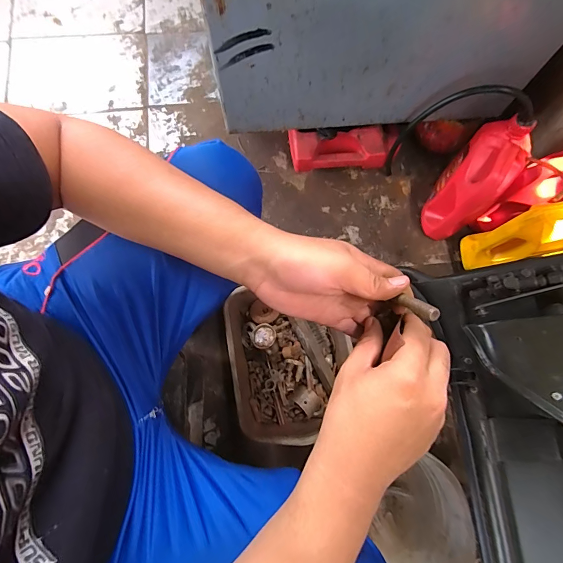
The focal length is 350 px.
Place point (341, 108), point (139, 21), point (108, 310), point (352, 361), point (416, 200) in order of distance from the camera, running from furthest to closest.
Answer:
1. point (139, 21)
2. point (416, 200)
3. point (341, 108)
4. point (108, 310)
5. point (352, 361)

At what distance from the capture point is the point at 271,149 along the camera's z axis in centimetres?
98.7

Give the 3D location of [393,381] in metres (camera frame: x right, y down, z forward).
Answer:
(0.084, 0.075, 0.260)

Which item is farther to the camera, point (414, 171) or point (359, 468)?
point (414, 171)

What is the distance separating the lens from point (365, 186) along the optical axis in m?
0.954

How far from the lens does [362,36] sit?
57.4cm

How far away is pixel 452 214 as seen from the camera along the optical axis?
31.29 inches

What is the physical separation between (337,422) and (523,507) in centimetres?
57.8

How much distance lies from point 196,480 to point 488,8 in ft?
2.674

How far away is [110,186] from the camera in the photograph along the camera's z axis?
1.039 feet

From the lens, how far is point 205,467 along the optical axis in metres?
0.419

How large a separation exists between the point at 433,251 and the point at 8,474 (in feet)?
3.012

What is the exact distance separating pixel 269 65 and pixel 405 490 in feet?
2.954

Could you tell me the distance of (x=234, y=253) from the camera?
1.019 feet

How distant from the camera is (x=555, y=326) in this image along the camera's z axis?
40.0cm

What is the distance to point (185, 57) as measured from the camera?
3.414 ft

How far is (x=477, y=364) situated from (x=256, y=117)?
632 millimetres

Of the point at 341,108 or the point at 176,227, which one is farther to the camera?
the point at 341,108

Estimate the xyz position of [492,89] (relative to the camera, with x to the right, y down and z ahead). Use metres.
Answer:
(0.399, -0.363, 0.654)

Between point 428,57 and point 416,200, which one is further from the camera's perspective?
point 416,200

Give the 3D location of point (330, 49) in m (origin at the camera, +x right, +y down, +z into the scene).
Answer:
(0.084, -0.398, 0.595)

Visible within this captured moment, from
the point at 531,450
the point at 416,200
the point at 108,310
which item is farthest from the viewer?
the point at 416,200

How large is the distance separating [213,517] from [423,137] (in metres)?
0.969
